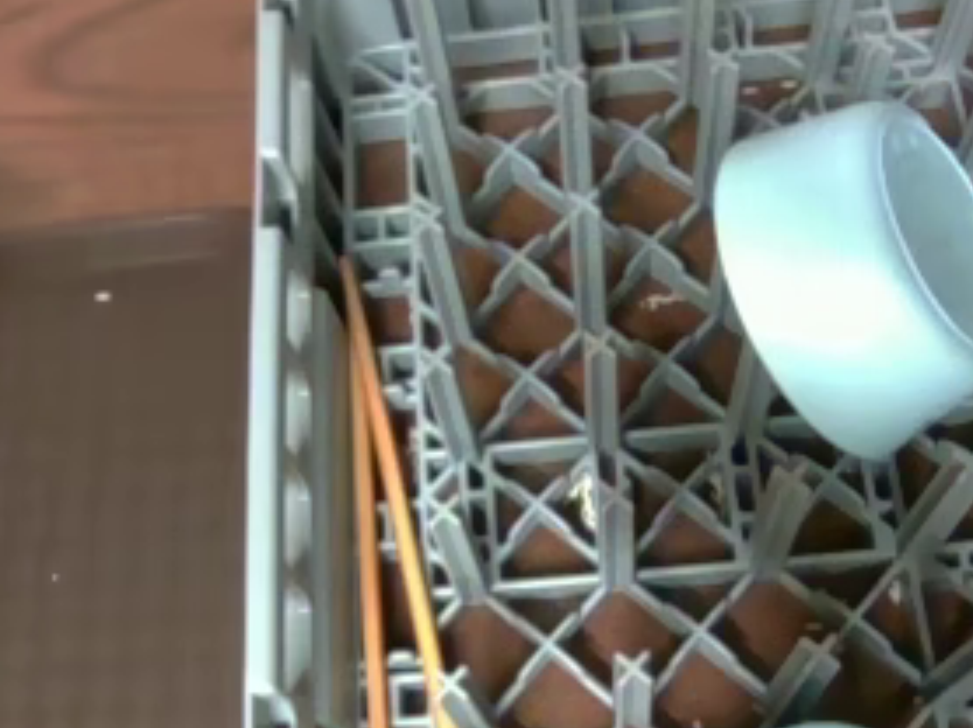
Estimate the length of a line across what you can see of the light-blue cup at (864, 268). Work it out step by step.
Real size ≈ 10.2 cm
Opposite edges: (805, 120), (926, 422)
Size in pixels = √((926 − 805)² + (422 − 120)²) = 325 px
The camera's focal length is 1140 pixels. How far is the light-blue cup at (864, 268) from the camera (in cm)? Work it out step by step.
Depth = focal length × real size / size in pixels = 1140 × 10.2 / 325 = 35.8 cm
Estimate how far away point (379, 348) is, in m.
0.462
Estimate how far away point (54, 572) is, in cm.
45.2
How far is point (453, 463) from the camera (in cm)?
43.3
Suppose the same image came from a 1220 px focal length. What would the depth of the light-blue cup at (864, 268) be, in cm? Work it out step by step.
Depth = focal length × real size / size in pixels = 1220 × 10.2 / 325 = 38.3 cm
